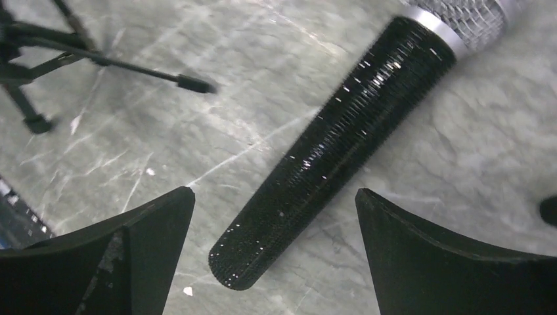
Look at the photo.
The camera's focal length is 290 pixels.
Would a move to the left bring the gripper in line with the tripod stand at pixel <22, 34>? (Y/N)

Y.

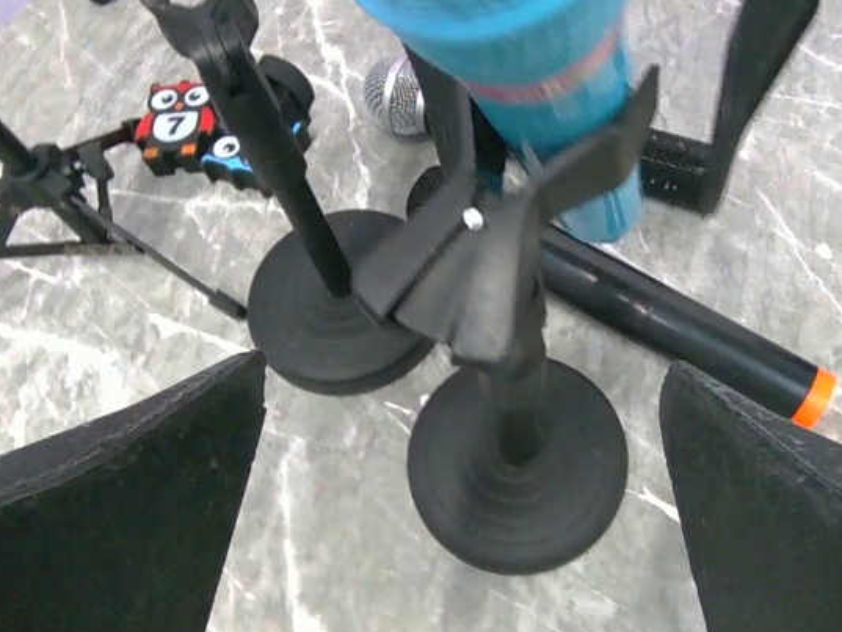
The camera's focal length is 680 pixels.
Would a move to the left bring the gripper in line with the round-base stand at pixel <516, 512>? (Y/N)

N.

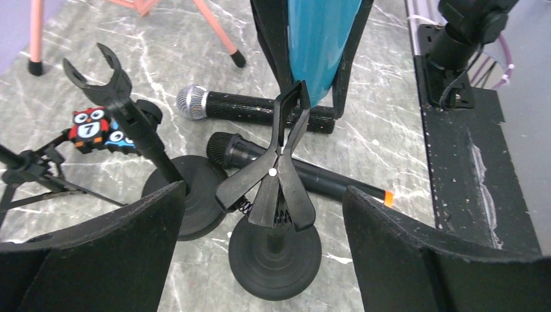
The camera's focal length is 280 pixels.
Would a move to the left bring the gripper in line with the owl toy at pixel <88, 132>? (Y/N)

Y.

